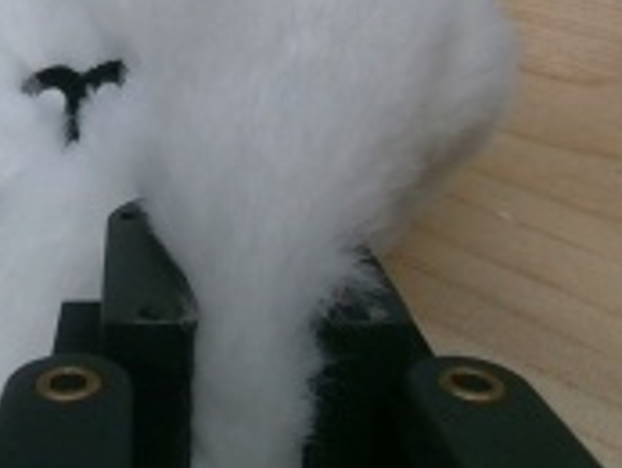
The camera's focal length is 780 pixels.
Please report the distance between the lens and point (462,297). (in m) about 0.13 metres
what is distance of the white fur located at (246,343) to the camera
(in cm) about 8 centimetres
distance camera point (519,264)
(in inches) about 5 inches
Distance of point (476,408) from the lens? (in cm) about 7 centimetres
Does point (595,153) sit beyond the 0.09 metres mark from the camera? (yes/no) yes
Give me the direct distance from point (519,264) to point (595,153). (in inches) about 1 inch
